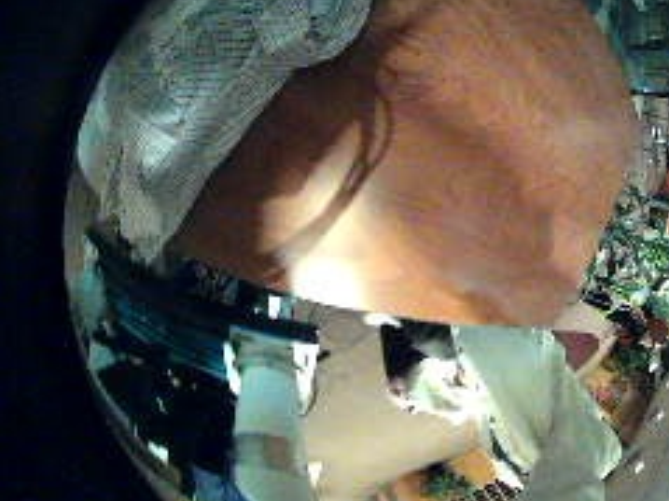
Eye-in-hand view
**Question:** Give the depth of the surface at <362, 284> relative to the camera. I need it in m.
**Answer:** 0.218 m

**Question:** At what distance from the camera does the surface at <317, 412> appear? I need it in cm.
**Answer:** 160.5 cm

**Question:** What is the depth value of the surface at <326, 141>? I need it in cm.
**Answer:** 16.8 cm

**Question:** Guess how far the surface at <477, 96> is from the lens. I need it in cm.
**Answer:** 13.9 cm

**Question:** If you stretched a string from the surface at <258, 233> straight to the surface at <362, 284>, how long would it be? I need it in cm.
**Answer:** 10.8 cm

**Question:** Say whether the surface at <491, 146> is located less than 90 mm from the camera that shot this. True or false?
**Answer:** False

